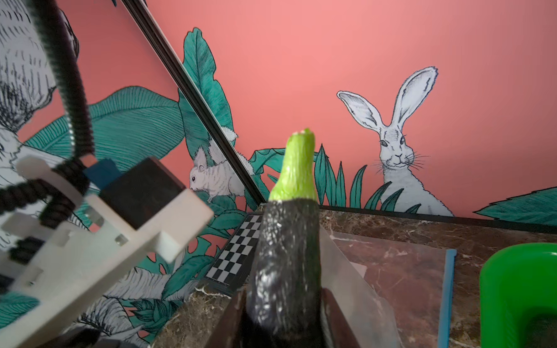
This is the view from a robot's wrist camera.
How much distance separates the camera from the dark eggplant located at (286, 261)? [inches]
~3 in
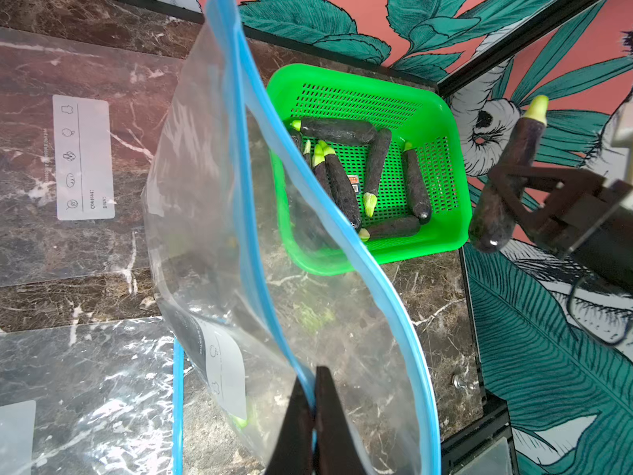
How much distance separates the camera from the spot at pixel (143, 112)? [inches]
~14 in
